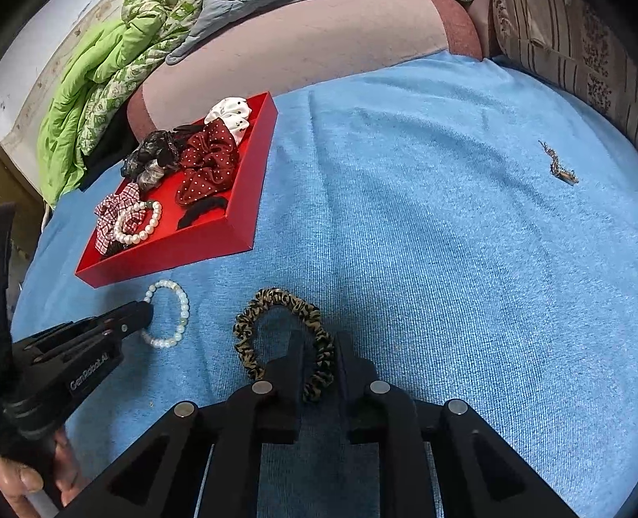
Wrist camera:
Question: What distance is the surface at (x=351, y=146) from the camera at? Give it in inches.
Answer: 8.3 inches

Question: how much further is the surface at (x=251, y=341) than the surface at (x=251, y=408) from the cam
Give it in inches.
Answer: 2.7 inches

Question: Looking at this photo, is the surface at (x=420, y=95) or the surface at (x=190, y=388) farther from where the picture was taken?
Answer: The surface at (x=420, y=95)

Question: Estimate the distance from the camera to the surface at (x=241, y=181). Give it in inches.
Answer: 6.9 inches

